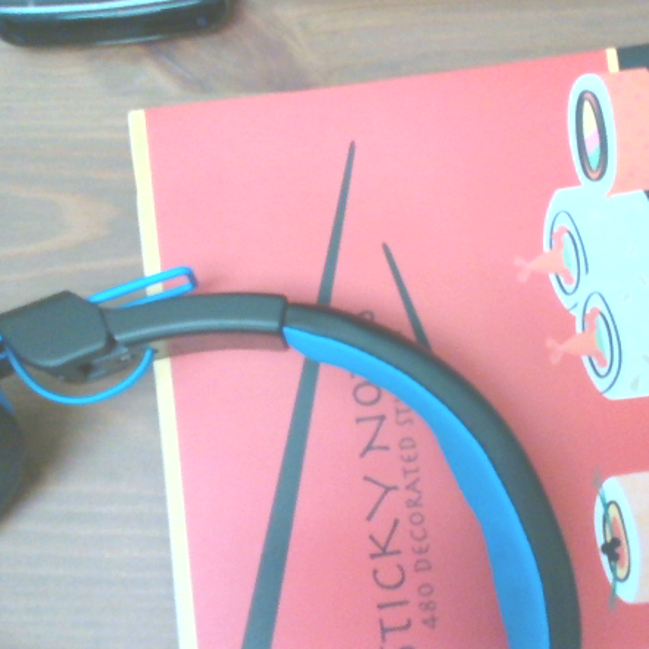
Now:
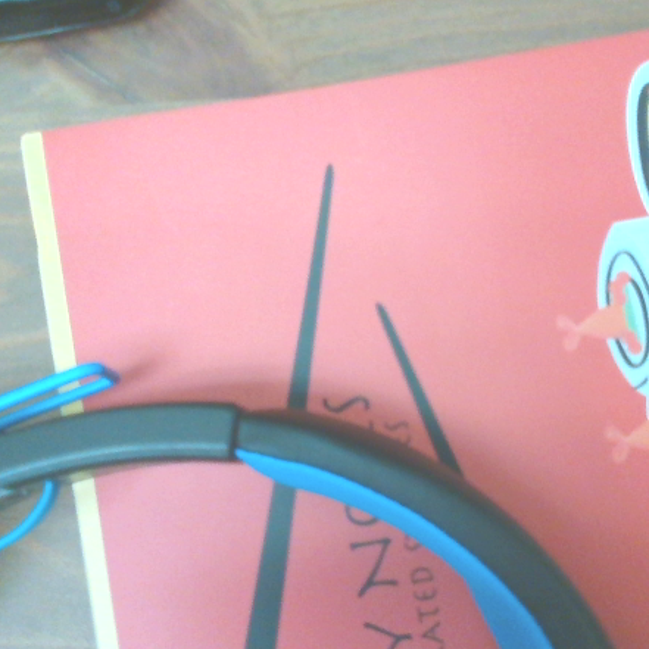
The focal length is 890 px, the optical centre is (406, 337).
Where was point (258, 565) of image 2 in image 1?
[289, 430]
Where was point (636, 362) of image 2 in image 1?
[569, 291]
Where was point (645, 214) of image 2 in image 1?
[579, 183]
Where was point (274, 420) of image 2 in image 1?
[310, 308]
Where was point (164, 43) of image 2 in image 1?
[231, 50]
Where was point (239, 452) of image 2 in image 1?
[285, 329]
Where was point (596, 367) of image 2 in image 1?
[540, 294]
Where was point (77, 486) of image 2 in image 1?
[157, 365]
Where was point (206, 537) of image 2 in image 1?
[252, 408]
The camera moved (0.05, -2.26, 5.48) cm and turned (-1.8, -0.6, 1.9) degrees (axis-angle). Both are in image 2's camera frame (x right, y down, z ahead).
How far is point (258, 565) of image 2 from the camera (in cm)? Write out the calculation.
Match in image 1: (289, 430)
Lens distortion: small
With the camera's turn undone = (289, 430) rotated by (1.8, 0.6, -1.9) degrees = (301, 405)
Parallax in y = 405 - 565 = -160 px
Pixels from centre = 405 - 337 = 68 px
Depth = (focal length * move down - pixels from centre * move ahead) / parallax = (890 * (-2.26) - 68 * 5.48) / (-160) = (-2011.4 - 372.64) / (-160) = -2384.04 / (-160) = 14.9 cm
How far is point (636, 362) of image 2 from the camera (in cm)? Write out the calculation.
Match in image 1: (569, 291)
Lens distortion: small
With the camera's turn undone = (569, 291) rotated by (1.8, 0.6, -1.9) degrees = (577, 257)
Parallax in y = 257 - 362 = -105 px
Pixels from centre = 257 - 337 = -80 px
Depth = (focal length * move down - pixels from centre * move ahead) / parallax = (890 * (-2.26) - (-80) * 5.48) / (-105) = (-2011.4 - (-438.4)) / (-105) = -1573 / (-105) = 15.0 cm
